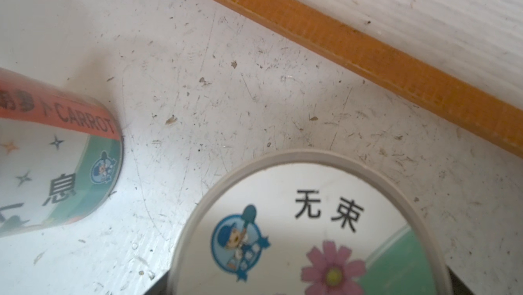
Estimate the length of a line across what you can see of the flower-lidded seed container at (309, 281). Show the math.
True size ≈ 7.9 cm
Edges: (172, 261), (443, 261)
Size in pixels = 443 - 172 = 271 px
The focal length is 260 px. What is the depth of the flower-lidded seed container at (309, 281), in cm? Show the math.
Distance = focal length * true size / size in pixels = 260 * 7.9 / 271 = 7.6 cm
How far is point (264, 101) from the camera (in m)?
0.17
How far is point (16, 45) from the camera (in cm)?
19.0
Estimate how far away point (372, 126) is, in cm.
16.5
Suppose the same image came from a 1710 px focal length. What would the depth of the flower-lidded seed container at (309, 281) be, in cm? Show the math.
Distance = focal length * true size / size in pixels = 1710 * 7.9 / 271 = 49.8 cm
